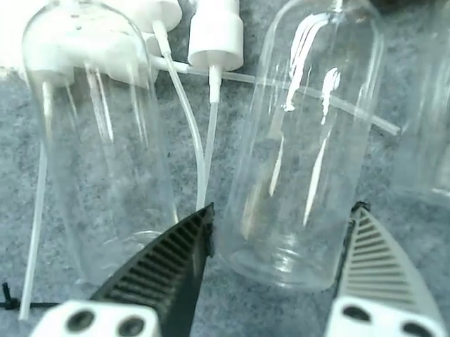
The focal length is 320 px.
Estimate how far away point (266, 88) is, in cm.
13.9
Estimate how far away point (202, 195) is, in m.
0.143
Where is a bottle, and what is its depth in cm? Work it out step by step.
Pixel: (282, 232)
Edge pixels: (245, 124), (364, 153)
Size in pixels = √((364 − 245)² + (153 − 124)²) = 122 px
Real size ≈ 5.0 cm
Distance from the camera = focal length × real size / size in pixels = 320 × 5.0 / 122 = 13.1 cm
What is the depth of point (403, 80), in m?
0.127
